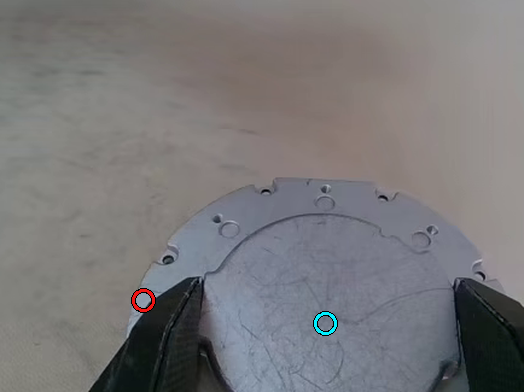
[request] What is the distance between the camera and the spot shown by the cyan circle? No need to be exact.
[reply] 99 mm
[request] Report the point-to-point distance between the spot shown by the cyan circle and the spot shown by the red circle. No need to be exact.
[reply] 41 mm
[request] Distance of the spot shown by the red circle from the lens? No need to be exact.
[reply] 108 mm
